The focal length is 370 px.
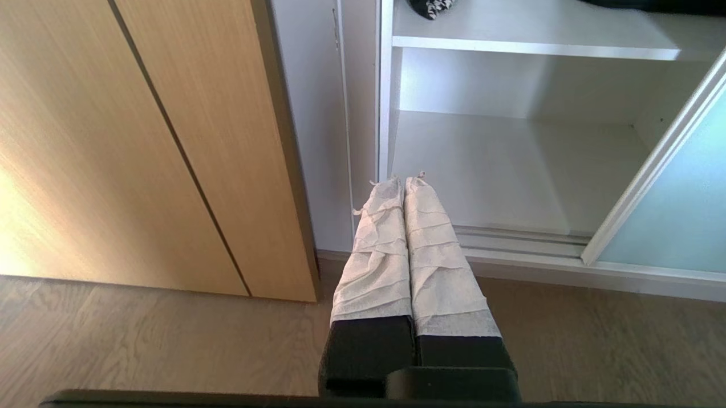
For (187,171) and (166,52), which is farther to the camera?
(187,171)

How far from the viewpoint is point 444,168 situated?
1075 mm

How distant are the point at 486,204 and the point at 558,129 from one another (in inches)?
18.15

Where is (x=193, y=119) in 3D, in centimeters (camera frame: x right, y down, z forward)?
(-22.3, -11.0, 48.8)

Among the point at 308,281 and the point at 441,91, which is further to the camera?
the point at 441,91

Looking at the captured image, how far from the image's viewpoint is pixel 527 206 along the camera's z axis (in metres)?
0.964

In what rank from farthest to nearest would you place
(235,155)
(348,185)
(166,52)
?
(348,185) → (235,155) → (166,52)

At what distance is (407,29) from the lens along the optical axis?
647mm

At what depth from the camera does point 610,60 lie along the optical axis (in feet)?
3.499

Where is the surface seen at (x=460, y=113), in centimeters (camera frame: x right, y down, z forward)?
(33.2, -31.0, 127.5)

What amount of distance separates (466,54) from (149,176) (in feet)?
3.088

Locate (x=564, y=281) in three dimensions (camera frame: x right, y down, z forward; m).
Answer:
(0.480, 0.186, 0.880)

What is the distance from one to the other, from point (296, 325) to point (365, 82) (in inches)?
21.04

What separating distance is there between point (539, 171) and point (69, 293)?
4.157 feet

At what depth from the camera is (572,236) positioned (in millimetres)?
896

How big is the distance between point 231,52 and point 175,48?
6.5cm

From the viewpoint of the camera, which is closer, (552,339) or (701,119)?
(701,119)

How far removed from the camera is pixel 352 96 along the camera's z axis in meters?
0.581

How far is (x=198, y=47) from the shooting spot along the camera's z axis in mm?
412

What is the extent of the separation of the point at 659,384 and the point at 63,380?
1.202 meters

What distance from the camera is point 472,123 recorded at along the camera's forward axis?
1.235 m

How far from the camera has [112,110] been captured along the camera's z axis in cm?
49.3

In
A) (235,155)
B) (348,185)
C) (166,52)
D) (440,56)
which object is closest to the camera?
(166,52)
